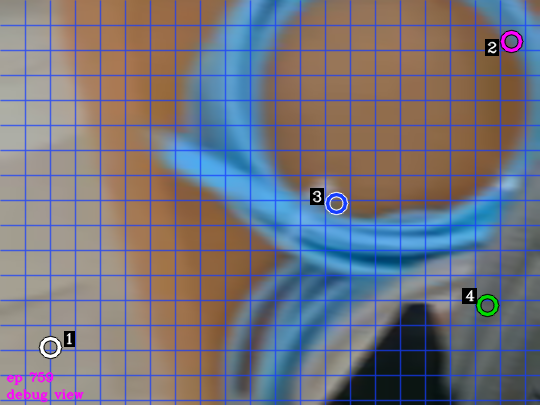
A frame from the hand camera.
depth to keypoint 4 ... 7.2 cm
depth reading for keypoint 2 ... 25.7 cm
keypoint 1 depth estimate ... 27.5 cm
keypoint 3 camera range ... 27.1 cm
